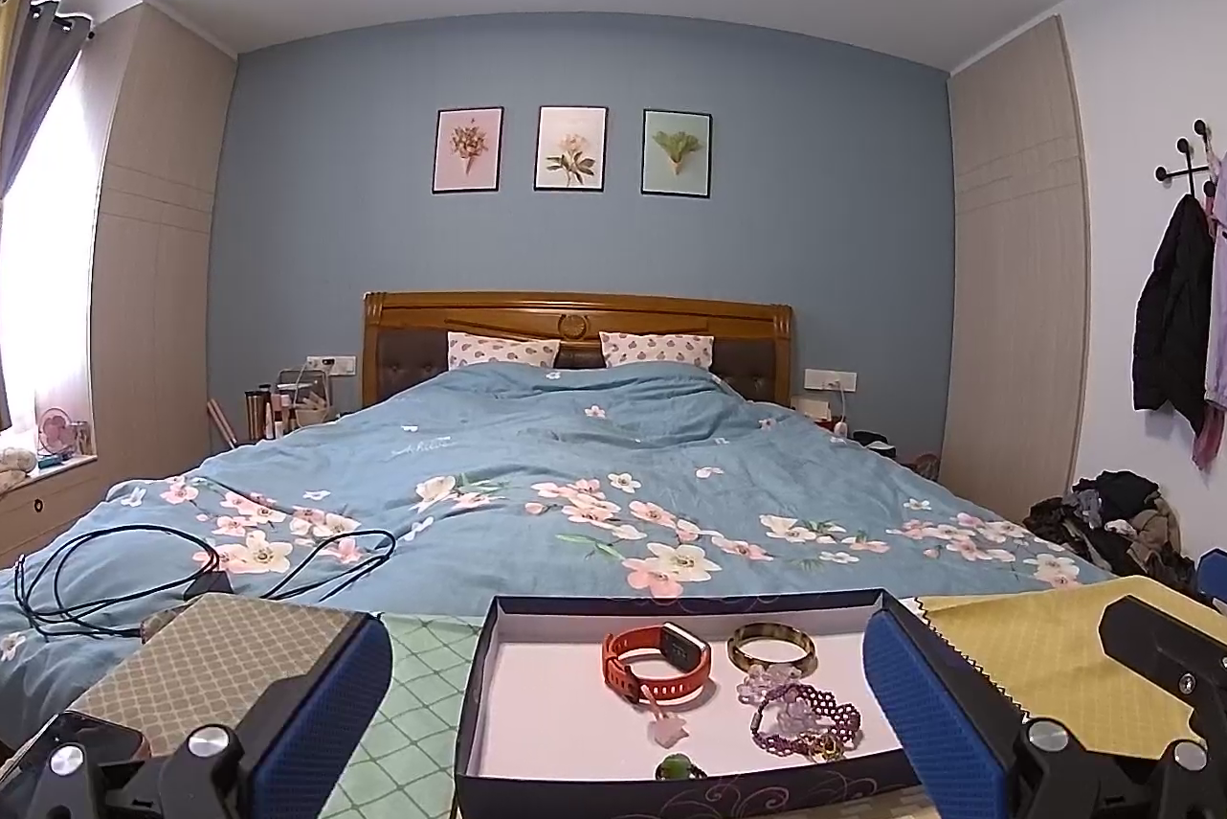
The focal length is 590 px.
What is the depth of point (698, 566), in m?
0.708
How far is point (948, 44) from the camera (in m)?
1.963
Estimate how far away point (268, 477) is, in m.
1.040
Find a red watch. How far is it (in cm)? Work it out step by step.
Position in the image: (670, 641)
Edges: (603, 669), (710, 657)
Size in pixels = √((710 - 603)² + (669 - 657)²) = 108 px
Actual size ≈ 6.6 cm
Distance = focal length × actual size / size in pixels = 590 × 6.6 / 108 = 36.1 cm
